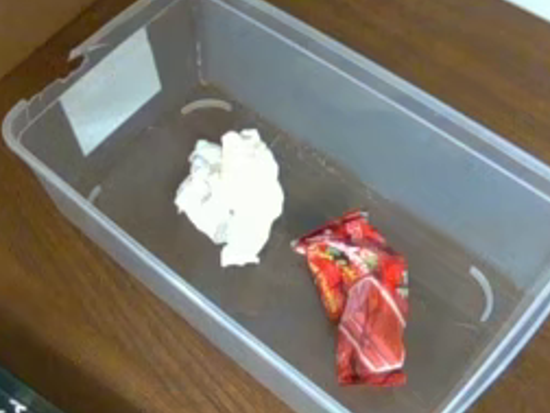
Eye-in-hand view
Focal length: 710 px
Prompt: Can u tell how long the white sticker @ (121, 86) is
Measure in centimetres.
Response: Looks like 8 centimetres.

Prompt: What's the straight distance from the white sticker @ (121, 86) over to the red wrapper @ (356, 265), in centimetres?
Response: roughly 21 centimetres

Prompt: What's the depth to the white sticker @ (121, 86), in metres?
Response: About 0.50 metres.

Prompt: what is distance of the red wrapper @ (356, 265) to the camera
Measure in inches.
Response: Maybe 18 inches.

